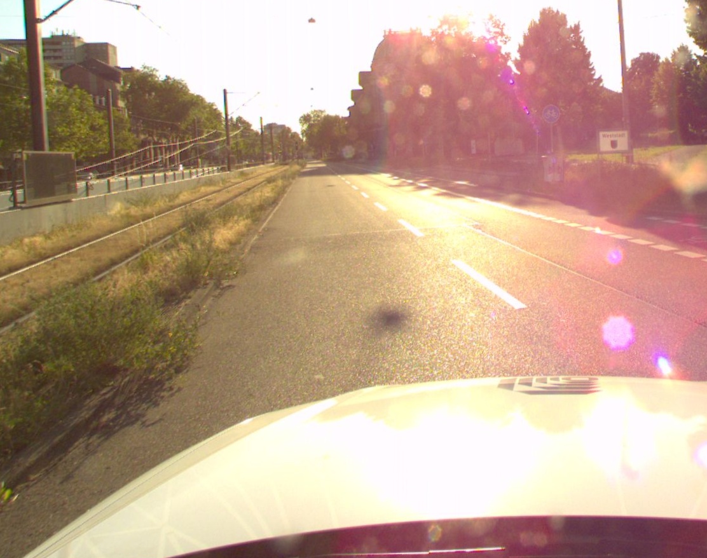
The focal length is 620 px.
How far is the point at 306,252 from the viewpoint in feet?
36.0

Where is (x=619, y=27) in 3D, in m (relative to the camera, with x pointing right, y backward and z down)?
(13.92, -29.27, -12.95)

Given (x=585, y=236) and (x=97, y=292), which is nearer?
(x=97, y=292)

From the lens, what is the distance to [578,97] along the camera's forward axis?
997 inches

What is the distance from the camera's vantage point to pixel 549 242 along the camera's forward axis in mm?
9847

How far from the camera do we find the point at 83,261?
1214 centimetres

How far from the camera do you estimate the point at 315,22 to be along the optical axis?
2894cm

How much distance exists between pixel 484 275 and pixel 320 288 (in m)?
1.96

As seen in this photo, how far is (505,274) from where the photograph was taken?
7822mm

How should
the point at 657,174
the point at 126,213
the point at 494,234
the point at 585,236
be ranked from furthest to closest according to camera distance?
the point at 126,213
the point at 657,174
the point at 494,234
the point at 585,236

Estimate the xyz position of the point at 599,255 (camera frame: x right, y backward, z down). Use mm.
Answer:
(3469, -8430, -218)

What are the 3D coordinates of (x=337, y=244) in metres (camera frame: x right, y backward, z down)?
(-0.21, -11.67, -0.60)

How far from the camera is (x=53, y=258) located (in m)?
13.6

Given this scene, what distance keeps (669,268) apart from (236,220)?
9678 mm

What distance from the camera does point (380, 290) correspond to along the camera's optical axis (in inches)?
295

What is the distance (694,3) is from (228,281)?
12862 millimetres

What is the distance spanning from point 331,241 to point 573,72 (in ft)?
59.4

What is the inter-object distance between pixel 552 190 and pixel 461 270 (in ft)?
39.9

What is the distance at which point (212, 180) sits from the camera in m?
37.5

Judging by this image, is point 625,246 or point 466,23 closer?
point 625,246

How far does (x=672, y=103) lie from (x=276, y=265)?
73145mm

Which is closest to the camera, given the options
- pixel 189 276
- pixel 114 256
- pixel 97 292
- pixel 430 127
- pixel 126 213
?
pixel 97 292
